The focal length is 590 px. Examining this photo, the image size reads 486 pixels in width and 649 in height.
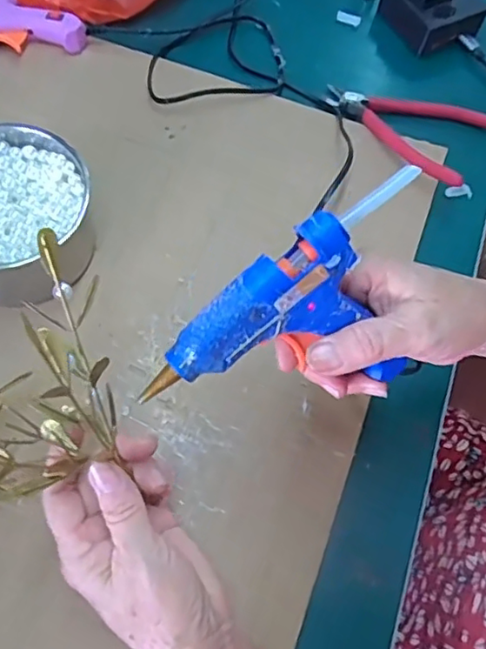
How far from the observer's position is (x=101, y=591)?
0.287 meters

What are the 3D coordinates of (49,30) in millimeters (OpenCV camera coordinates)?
(-174, -264, 531)

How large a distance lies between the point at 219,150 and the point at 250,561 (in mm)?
329

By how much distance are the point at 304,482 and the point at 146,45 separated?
419 millimetres

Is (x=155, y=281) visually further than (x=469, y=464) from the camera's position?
No

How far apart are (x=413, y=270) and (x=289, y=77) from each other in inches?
13.01

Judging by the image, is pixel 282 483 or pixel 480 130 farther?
pixel 480 130

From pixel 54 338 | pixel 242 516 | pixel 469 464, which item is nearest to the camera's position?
pixel 54 338

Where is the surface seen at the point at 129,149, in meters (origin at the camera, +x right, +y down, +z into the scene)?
(-0.098, -0.151, 0.512)

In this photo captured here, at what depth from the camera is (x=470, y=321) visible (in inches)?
12.04

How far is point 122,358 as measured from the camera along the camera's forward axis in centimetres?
42.4

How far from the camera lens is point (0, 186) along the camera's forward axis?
1.407 ft

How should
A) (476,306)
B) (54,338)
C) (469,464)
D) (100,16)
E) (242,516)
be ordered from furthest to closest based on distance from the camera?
(100,16), (469,464), (242,516), (476,306), (54,338)

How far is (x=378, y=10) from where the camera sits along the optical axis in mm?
607

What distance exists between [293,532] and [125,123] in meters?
0.367

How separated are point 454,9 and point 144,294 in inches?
15.93

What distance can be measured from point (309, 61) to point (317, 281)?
0.390 m

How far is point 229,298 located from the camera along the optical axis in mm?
273

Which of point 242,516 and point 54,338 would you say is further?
point 242,516

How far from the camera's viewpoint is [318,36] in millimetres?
612

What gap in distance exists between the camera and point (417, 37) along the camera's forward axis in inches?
22.96

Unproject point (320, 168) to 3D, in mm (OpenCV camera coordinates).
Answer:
(65, -132, 507)

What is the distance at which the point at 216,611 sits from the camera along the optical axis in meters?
0.311
